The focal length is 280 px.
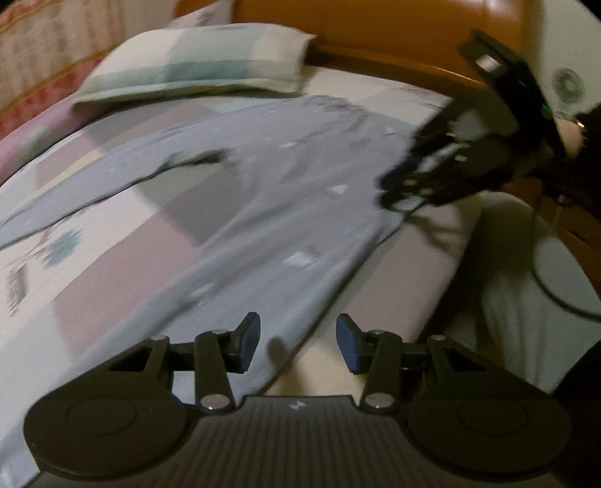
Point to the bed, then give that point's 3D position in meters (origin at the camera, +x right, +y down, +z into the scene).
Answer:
(397, 262), at (0.091, 0.008, 0.245)

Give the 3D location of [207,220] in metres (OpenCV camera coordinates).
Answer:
(-0.097, -0.036, 0.289)

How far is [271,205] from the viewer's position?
0.282 m

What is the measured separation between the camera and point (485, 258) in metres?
0.314

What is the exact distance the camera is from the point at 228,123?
0.457 meters

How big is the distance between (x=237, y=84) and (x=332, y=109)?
24.9cm

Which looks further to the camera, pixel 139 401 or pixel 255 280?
pixel 255 280

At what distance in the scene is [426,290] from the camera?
226 mm

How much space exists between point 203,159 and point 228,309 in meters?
0.257

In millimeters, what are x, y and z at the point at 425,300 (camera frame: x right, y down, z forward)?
(109, 40, 221)

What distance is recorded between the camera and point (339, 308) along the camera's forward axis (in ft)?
0.716

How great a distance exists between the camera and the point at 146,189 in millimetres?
339

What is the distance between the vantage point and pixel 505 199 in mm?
315

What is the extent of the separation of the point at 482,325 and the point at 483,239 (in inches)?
5.16

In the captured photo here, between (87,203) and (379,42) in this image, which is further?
(379,42)

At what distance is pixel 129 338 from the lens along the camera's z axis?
0.622 ft

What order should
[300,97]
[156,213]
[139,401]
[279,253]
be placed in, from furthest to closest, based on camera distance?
[300,97]
[156,213]
[279,253]
[139,401]

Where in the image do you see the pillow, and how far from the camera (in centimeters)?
(198,71), 54.6 centimeters

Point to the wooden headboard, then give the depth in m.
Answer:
(375, 29), 0.612 m

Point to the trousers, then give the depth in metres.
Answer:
(293, 210), 0.285 metres

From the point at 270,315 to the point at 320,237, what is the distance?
0.095m
